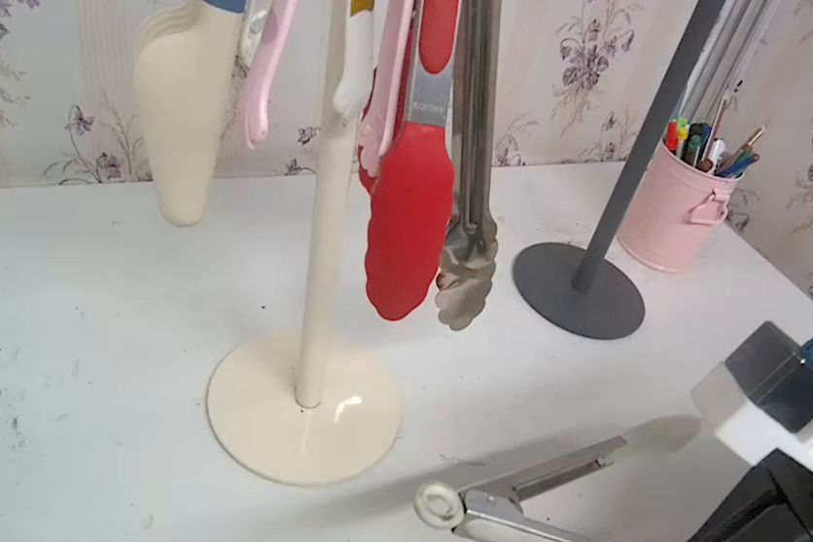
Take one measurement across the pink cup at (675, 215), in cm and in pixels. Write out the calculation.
Real size ≈ 10.9 cm
Edges: (651, 267), (697, 171)
Size in pixels = √((697 - 651)² + (267 - 171)²) = 106 px
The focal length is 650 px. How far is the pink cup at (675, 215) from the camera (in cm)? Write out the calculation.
Distance from the camera = focal length × real size / size in pixels = 650 × 10.9 / 106 = 66.8 cm
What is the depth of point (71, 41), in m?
0.54
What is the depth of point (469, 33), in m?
0.29
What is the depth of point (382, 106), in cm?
25.9
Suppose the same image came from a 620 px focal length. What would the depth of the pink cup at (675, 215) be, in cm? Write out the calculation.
Distance from the camera = focal length × real size / size in pixels = 620 × 10.9 / 106 = 63.8 cm
